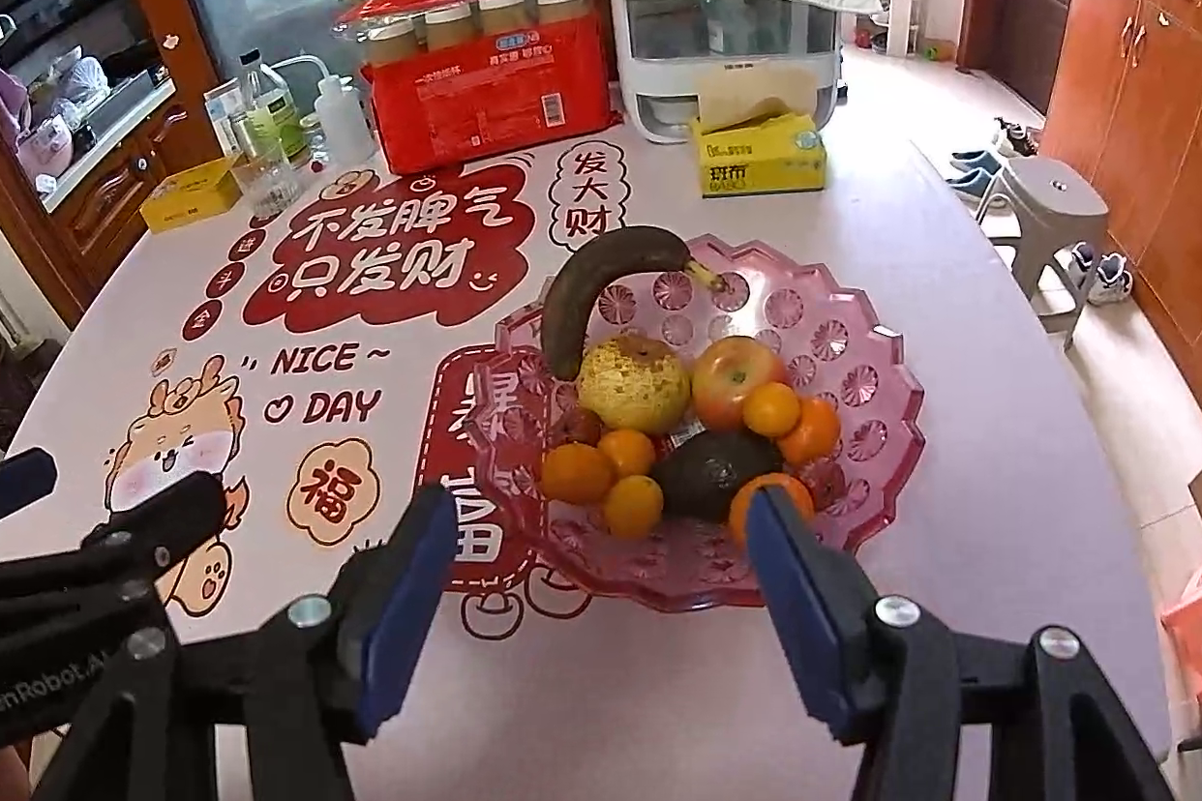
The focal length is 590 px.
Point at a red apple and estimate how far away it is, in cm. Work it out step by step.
Location: (736, 379)
Edge pixels: (698, 418), (761, 342)
Size in the image = √((761 - 698)² + (418 - 342)²) = 99 px
Actual size ≈ 6.3 cm
Distance from the camera = focal length × actual size / size in the image = 590 × 6.3 / 99 = 37.5 cm
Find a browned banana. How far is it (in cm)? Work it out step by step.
Location: (588, 277)
Edge pixels: (540, 344), (673, 232)
Size in the image = √((673 - 540)² + (344 - 232)²) = 174 px
Actual size ≈ 12.3 cm
Distance from the camera = focal length × actual size / size in the image = 590 × 12.3 / 174 = 41.7 cm
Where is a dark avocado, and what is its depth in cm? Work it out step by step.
Location: (711, 473)
Edge pixels: (664, 514), (755, 434)
Size in the image = √((755 - 664)² + (514 - 434)²) = 121 px
Actual size ≈ 7.1 cm
Distance from the camera = focal length × actual size / size in the image = 590 × 7.1 / 121 = 34.6 cm
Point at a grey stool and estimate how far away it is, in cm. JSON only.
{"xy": [1055, 218], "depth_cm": 102.9}
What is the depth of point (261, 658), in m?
0.064
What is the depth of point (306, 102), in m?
0.763
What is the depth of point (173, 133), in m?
1.539
